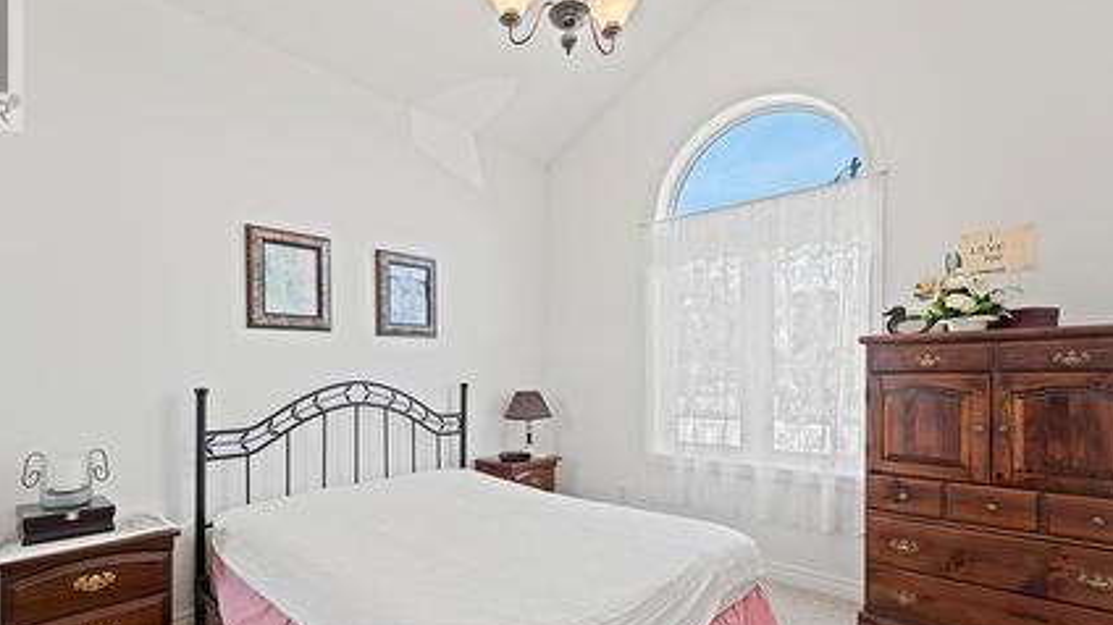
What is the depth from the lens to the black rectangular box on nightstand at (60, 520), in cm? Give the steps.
Edge pixels: (16, 525), (116, 513)
Actual size across the line of sight ≈ 38.6 cm
Apparent size = √((116 - 16)² + (525 - 513)²) = 101 px
Focal length ≈ 570 px
Depth = focal length × actual size / apparent size = 570 × 38.6 / 101 = 217.8 cm
